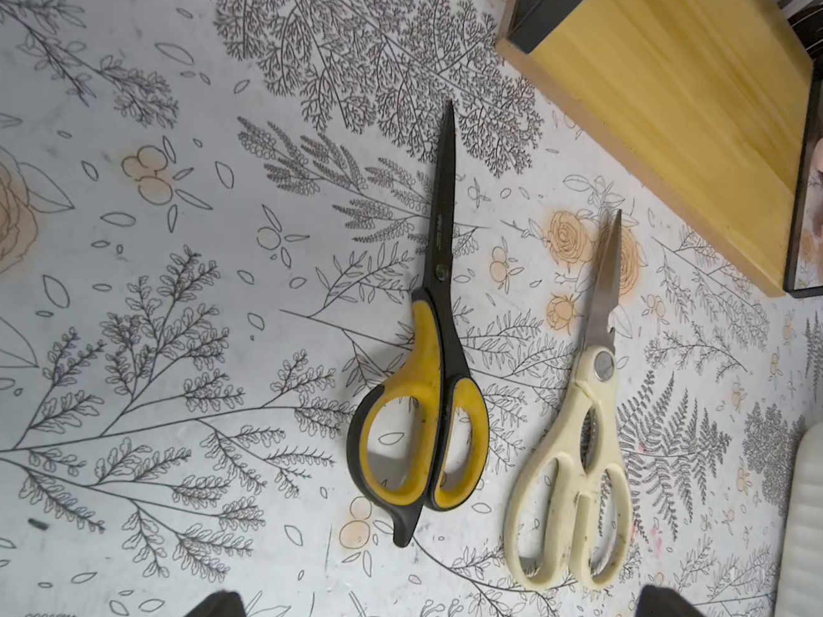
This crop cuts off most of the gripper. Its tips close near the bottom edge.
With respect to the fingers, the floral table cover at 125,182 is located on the left.
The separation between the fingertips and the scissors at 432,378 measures 4 in.
